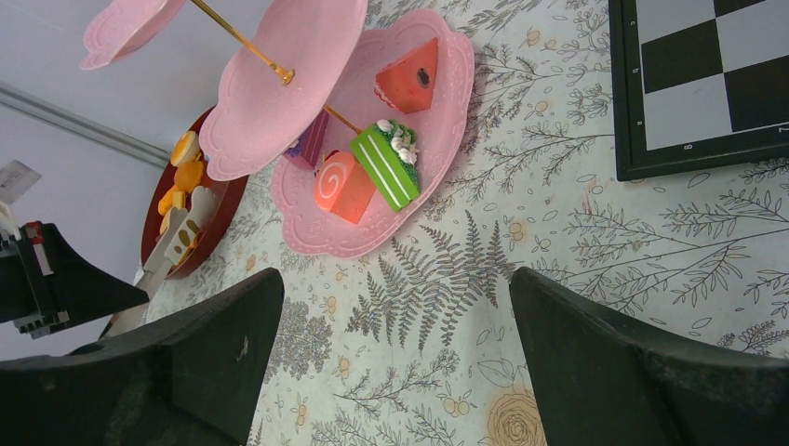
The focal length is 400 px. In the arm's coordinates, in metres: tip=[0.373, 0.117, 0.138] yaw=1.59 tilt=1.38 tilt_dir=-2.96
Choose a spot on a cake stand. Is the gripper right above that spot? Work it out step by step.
Cake stand: pixel (275, 86)
Where the gripper would land: (539, 332)
Offset right in the image ≈ -0.152 m
Offset up in the image ≈ 0.208 m
Image right, in the arm's axes = (cos(yaw), sin(yaw)) = (cos(1.59), sin(1.59)) = (-0.019, 1.000)
Image up, in the arm's axes = (-sin(yaw), cos(yaw)) = (-1.000, -0.019)
Move = offset right × image right + offset up × image up = -0.152 × (-0.019, 1.000) + 0.208 × (-1.000, -0.019) = (-0.205, -0.156) m
Target = tip + move = (0.373, 0.117) + (-0.205, -0.156) = (0.168, -0.039) m
Distance to move = √((-0.205)² + (-0.156)²) = 0.258 m
Lined up (within 0.02 m)? 0.258 ≥ 0.02, so no
